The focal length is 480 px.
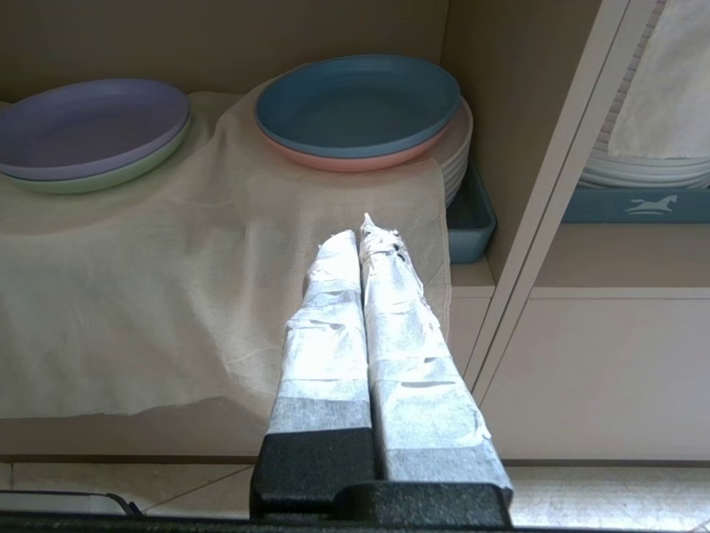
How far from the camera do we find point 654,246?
0.502m

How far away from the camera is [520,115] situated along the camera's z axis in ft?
1.253

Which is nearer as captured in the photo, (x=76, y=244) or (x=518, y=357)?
(x=76, y=244)

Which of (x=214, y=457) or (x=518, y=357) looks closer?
(x=518, y=357)

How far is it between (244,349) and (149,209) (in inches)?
5.86

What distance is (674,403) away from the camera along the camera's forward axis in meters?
0.606

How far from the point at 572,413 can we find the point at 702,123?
1.196 feet

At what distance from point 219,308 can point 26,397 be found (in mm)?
288

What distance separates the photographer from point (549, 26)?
332 millimetres

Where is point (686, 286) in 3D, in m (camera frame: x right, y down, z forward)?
(0.309, 0.019, 0.465)

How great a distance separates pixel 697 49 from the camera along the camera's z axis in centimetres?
36.5

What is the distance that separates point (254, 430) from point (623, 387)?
454mm

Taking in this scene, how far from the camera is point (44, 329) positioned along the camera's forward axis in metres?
0.420

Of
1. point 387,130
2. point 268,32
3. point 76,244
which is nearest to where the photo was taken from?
point 76,244

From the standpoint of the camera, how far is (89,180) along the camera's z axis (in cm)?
39.0

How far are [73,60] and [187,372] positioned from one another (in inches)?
18.02

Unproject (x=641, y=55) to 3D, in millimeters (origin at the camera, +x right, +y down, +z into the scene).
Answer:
(209, -155, 362)

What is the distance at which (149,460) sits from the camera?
2.248 ft

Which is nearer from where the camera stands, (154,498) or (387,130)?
(387,130)

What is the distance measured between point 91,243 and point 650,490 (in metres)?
0.798

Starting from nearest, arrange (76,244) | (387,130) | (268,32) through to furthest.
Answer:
1. (76,244)
2. (387,130)
3. (268,32)

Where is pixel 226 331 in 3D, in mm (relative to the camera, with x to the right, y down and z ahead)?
(-113, 57, 413)

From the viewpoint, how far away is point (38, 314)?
40.6 centimetres
